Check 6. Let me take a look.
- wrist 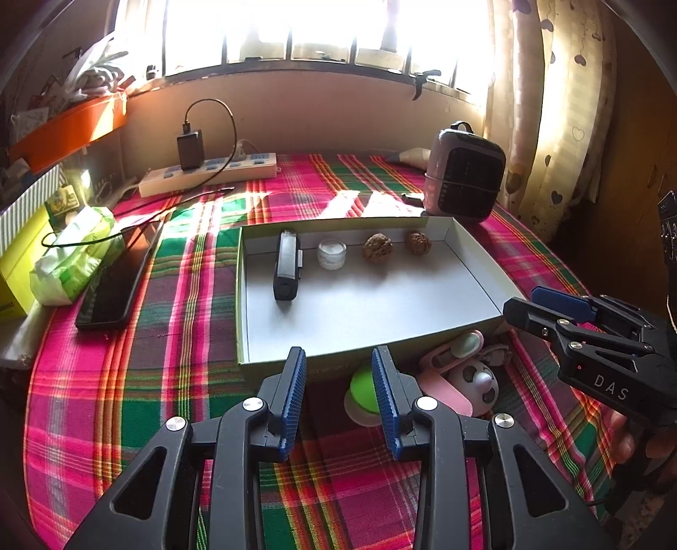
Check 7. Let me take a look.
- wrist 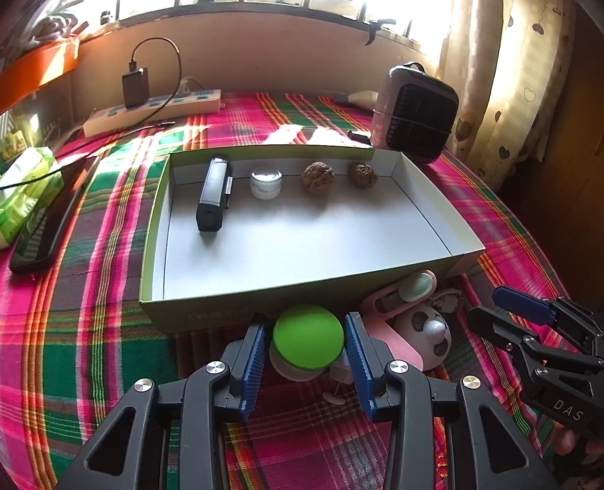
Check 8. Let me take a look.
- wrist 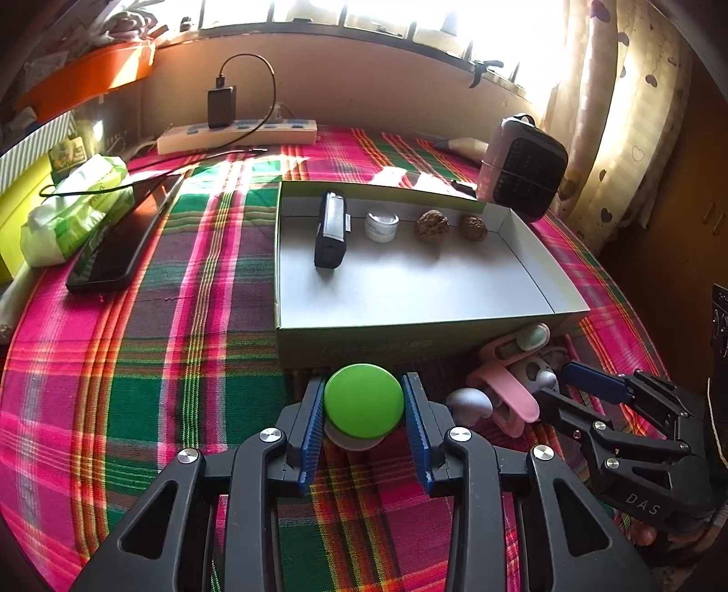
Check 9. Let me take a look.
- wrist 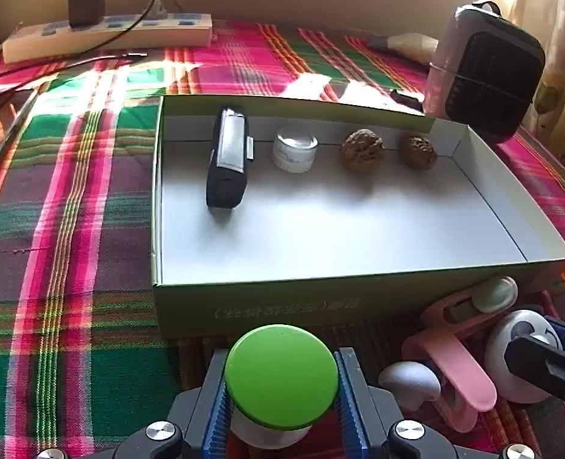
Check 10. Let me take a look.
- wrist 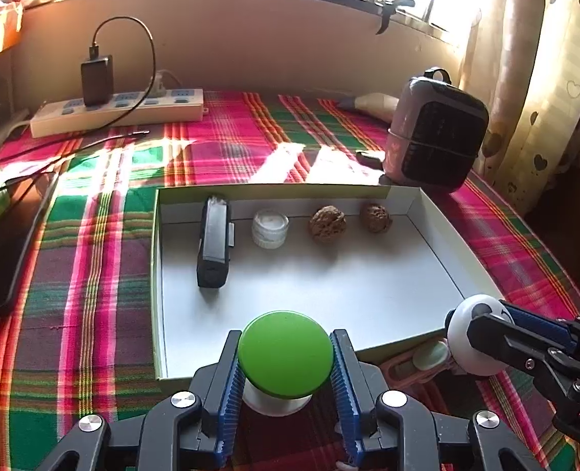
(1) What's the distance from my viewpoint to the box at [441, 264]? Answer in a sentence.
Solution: Looking through the camera, the box at [441, 264] is about 0.263 m away.
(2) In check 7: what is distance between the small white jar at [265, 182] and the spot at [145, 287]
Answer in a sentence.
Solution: Going straight from the small white jar at [265, 182] to the spot at [145, 287] covers 0.126 m.
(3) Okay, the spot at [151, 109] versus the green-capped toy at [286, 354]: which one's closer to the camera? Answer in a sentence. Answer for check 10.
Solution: Between the spot at [151, 109] and the green-capped toy at [286, 354], the one closer to the camera is the green-capped toy at [286, 354].
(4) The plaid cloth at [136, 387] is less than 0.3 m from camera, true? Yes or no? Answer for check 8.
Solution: Yes.
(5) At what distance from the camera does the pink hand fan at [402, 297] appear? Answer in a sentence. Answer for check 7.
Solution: From the lens, the pink hand fan at [402, 297] is about 0.132 m away.
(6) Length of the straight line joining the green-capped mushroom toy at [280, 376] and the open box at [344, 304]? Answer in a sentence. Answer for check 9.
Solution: Between the green-capped mushroom toy at [280, 376] and the open box at [344, 304], the distance is 0.058 m.
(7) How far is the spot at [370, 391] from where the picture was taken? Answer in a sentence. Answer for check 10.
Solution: Along the camera's viewing axis, the spot at [370, 391] is 0.080 m out.
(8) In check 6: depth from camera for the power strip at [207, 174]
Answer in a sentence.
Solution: The power strip at [207, 174] has a depth from the camera of 0.357 m.
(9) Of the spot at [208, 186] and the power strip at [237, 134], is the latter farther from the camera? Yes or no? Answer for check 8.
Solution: Yes.
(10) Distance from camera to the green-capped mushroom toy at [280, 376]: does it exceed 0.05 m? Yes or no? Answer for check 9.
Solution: Yes.
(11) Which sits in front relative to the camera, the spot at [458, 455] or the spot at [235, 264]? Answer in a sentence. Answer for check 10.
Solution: Weighing the spot at [458, 455] against the spot at [235, 264] for camera distance, the nearer is the spot at [458, 455].
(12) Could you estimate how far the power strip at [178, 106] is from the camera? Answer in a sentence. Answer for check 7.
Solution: The distance from the camera to the power strip at [178, 106] is 0.312 m.
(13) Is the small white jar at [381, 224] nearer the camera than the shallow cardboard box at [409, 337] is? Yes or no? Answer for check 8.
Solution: No.
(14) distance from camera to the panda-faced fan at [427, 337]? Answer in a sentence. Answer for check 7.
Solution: In camera coordinates, the panda-faced fan at [427, 337] has a depth of 0.124 m.
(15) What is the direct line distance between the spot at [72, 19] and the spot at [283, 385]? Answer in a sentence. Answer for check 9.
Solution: Between the spot at [72, 19] and the spot at [283, 385], the distance is 0.441 m.
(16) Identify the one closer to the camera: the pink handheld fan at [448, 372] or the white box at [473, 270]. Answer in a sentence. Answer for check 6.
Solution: Of the white box at [473, 270] and the pink handheld fan at [448, 372], the one nearer the lens is the pink handheld fan.
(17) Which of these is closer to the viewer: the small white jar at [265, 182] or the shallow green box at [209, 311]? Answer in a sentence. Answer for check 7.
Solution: Of the small white jar at [265, 182] and the shallow green box at [209, 311], the shallower in depth is the shallow green box.
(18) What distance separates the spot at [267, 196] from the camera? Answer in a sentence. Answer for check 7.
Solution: Measured from the camera, the spot at [267, 196] is 0.205 m away.
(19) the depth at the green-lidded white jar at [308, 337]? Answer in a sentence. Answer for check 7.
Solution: The distance between the lens and the green-lidded white jar at [308, 337] is 0.106 m.
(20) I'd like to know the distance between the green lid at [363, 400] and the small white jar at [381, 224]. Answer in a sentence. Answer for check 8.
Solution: As the crow flies, the green lid at [363, 400] to the small white jar at [381, 224] is 0.152 m.
